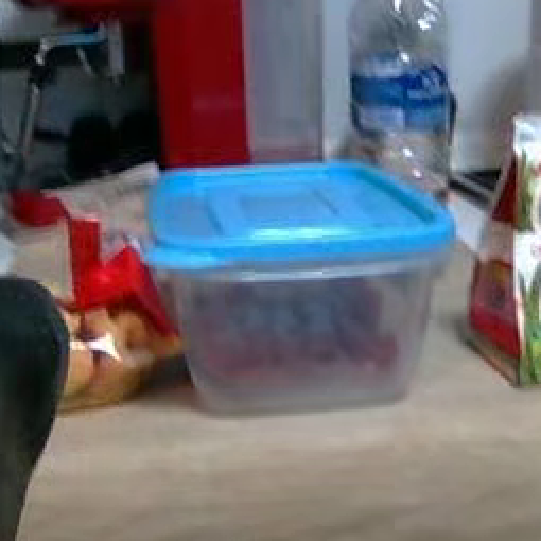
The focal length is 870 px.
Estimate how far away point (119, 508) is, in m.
0.329
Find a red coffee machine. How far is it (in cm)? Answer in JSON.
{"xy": [160, 13], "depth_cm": 64.1}
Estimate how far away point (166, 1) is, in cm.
63.8
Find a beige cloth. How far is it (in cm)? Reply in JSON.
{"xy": [276, 480], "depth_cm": 33.6}
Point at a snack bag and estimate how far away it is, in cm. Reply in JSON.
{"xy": [96, 321], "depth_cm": 37.6}
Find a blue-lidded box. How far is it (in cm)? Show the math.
Location: (298, 281)
Endpoints: (168, 295), (435, 278)
Size in the image = √((435 − 168)² + (295 − 278)²) = 268 px
Real size ≈ 10.5 cm
Distance from the camera = focal length × real size / size in the image = 870 × 10.5 / 268 = 34.1 cm
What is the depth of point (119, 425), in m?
0.356
